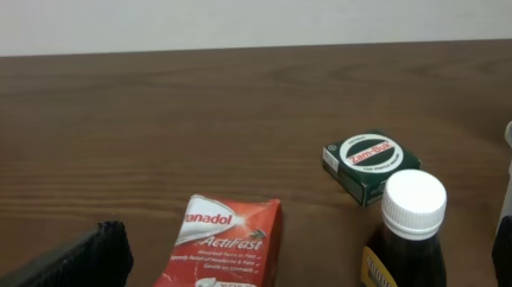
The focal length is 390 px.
**Question:** Facing the lens head-on, would the small green box located at x=366, y=157 be off to your left or right?
A) right
B) left
**Answer:** B) left

**Question:** From the camera's view, which side of the gripper is the bottle located at x=403, y=278 not on, right or left?
A) left
B) right
**Answer:** A) left

**Question:** If the robot was trying to centre the small green box located at x=366, y=157, did its aim overshoot to the right?
A) no
B) yes
**Answer:** A) no

**Question:** Would the white cap located at x=413, y=202 be on the right or left hand side of a person looking over the camera's shoulder?
A) left
B) right
**Answer:** B) right

